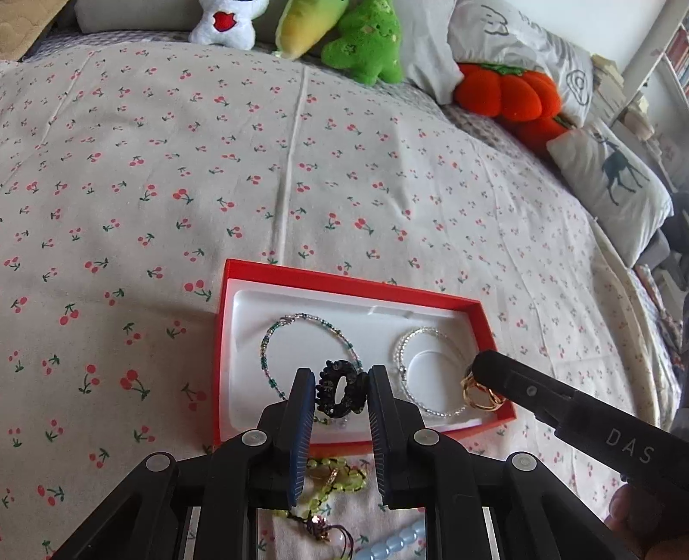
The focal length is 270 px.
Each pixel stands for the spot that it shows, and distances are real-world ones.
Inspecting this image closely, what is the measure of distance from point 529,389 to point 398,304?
103 millimetres

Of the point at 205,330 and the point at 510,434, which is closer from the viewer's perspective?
the point at 205,330

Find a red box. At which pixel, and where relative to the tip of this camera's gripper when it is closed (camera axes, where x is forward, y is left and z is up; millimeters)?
(345, 280), offset (51, 0, 40)

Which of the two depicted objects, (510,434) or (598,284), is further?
(598,284)

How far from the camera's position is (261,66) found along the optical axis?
1.069 feet

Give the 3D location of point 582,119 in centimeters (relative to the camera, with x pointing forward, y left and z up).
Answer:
(75.8, -83.7, 60.2)

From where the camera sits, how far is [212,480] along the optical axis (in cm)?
6.1

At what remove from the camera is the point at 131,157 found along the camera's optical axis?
0.223 m

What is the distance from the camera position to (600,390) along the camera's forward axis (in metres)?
0.305

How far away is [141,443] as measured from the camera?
0.423 feet

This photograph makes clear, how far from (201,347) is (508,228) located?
42.3cm

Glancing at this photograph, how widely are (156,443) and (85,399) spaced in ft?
0.163

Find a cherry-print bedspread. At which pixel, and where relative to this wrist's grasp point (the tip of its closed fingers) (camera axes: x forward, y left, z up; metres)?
[172,172], offset (0.102, 0.149, 0.136)

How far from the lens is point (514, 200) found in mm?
446

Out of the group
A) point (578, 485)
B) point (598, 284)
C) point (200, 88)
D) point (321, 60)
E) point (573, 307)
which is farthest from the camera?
point (321, 60)

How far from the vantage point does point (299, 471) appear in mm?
75

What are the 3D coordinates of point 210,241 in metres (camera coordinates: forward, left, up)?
(0.215, 0.098, 0.035)

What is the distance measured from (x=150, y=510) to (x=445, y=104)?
90.5 cm

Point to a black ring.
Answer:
(340, 394)

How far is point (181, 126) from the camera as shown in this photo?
265 millimetres
